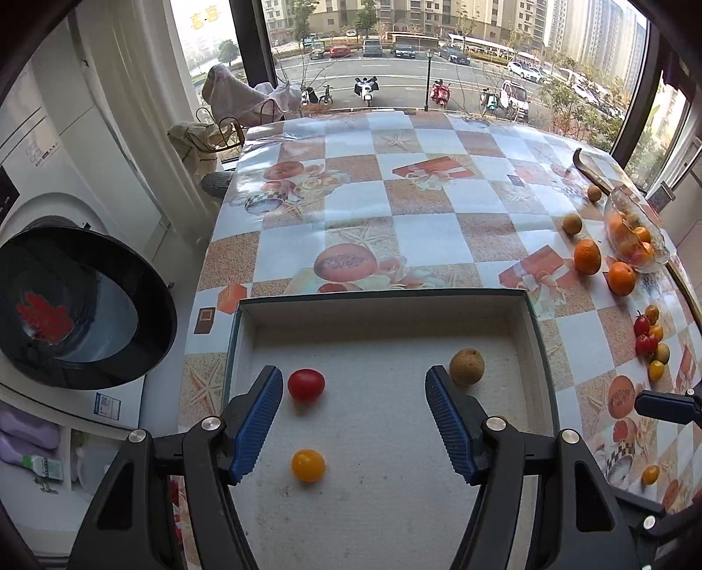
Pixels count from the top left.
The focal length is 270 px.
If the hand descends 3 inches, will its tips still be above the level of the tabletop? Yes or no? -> No.
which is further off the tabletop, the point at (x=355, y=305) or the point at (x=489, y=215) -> point at (x=355, y=305)
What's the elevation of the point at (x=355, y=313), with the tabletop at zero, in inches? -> 0.7
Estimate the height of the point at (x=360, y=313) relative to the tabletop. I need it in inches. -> 0.7
